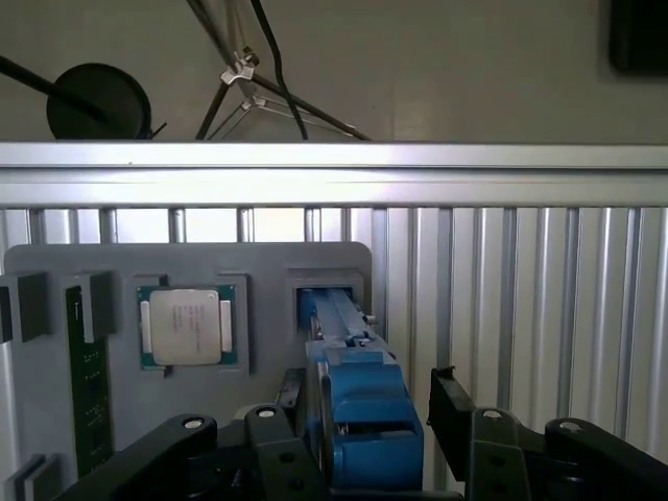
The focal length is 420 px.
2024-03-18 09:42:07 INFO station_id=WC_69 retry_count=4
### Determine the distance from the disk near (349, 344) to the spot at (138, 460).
7.3 cm

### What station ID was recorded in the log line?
The station ID recorded was WC_69.

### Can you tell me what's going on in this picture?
A black two-fingered gripper is positioned around a blue object at a grey tray that also holds a processor chip and a green circuit board, all on a grooved metal surface.

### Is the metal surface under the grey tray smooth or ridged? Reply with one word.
Ridged

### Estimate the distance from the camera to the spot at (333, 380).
Depth: 11.7 cm.

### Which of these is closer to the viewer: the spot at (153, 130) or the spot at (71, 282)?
The spot at (71, 282).

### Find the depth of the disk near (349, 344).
Its depth is about 14.2 cm.

